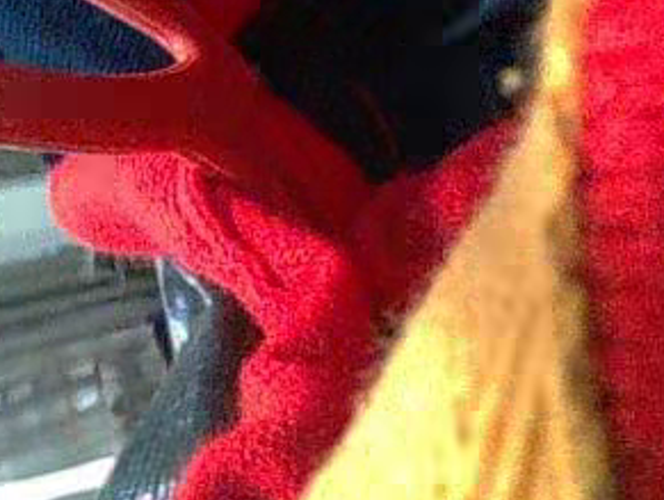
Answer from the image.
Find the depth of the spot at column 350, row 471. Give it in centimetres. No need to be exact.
6 centimetres

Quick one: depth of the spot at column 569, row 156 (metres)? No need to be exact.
0.06 metres

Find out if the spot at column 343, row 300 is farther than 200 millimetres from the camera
no

